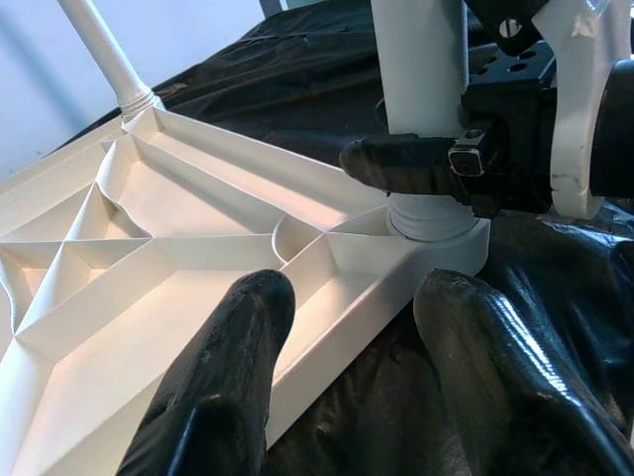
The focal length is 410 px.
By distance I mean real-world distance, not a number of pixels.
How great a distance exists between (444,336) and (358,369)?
0.373 ft

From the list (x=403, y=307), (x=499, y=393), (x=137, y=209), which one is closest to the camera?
(x=499, y=393)

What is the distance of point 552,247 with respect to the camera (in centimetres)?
21.0

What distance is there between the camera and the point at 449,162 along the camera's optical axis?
151 mm

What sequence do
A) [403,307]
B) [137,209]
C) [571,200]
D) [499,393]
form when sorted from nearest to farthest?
[499,393] < [571,200] < [403,307] < [137,209]

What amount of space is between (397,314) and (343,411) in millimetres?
52

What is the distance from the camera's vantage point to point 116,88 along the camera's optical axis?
496 millimetres

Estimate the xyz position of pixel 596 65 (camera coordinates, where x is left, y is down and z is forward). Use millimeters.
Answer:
(-77, -48, 114)

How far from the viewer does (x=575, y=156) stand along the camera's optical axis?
0.12 metres

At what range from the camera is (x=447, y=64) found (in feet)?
0.50

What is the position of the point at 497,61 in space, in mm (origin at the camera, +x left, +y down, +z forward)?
(-62, -62, 143)

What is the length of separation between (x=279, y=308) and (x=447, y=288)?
3.6 centimetres

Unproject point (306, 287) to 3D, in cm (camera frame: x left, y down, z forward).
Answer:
(0.7, 2.6, 21.0)

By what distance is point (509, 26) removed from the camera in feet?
0.42

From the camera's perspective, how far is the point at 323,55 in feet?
1.64

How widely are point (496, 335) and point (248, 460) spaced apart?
1.83 inches

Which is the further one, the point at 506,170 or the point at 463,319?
the point at 506,170

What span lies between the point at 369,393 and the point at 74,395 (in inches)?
6.44

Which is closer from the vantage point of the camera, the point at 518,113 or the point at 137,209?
the point at 518,113

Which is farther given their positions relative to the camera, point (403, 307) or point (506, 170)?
point (403, 307)

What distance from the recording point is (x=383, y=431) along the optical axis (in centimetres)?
16.6

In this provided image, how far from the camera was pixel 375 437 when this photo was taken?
0.17m

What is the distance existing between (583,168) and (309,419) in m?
0.14
